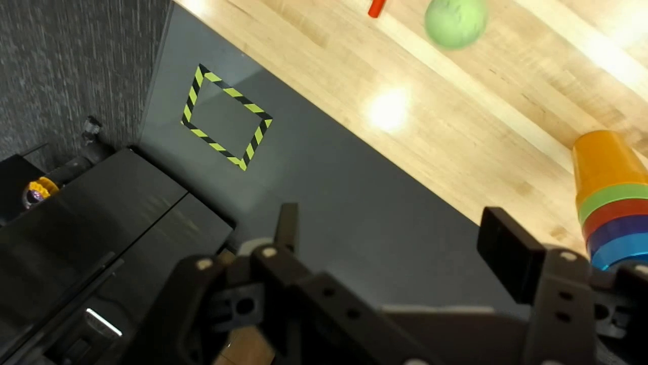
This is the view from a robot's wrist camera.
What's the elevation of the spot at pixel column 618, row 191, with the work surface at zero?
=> roughly 16.3 centimetres
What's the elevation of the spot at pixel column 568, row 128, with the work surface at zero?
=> roughly 0.0 centimetres
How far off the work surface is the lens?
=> roughly 57.3 centimetres
